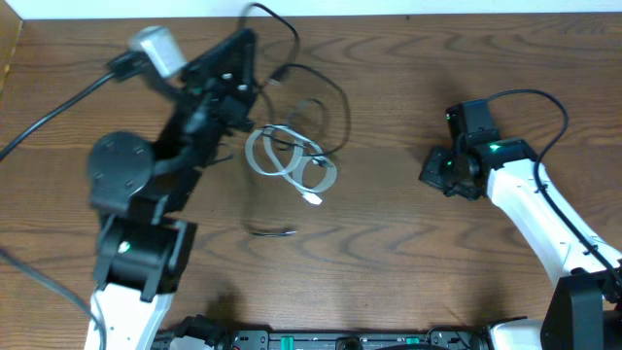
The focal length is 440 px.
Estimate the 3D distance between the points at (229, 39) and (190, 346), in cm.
45.3
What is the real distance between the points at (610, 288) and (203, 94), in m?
0.448
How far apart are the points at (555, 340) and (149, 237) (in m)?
0.424
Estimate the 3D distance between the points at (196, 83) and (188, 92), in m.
0.014
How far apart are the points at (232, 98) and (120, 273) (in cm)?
20.2
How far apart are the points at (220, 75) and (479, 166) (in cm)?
36.1
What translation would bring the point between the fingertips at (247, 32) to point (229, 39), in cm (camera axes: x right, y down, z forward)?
-1.7, 1.0, -0.8
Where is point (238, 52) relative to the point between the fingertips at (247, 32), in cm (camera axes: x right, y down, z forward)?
-1.1, 2.0, 0.7
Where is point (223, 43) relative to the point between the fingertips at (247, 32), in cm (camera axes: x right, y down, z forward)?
-2.4, 1.5, -1.1
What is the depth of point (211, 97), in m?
0.415
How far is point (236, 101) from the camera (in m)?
0.461
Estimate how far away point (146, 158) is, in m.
0.364
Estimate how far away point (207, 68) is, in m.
0.434
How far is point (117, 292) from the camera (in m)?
0.416
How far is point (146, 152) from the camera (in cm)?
36.4
